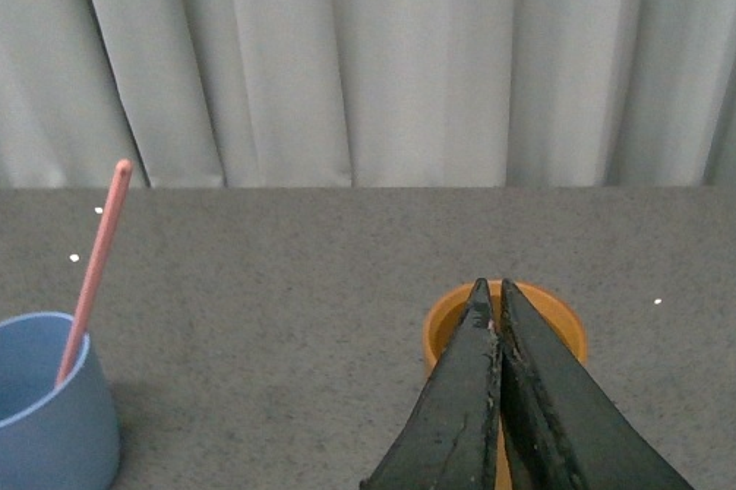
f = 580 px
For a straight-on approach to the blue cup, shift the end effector 20.8 cm to the left and 20.0 cm down.
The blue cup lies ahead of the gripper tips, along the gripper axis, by 10.7 cm.
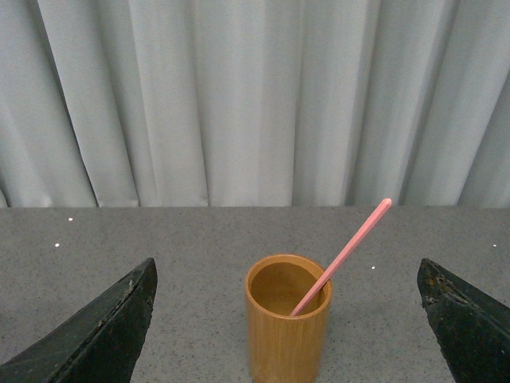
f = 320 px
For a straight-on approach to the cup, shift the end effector 1.8 cm to the right and 18.8 cm down.
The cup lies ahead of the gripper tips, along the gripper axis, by 10.5 cm.
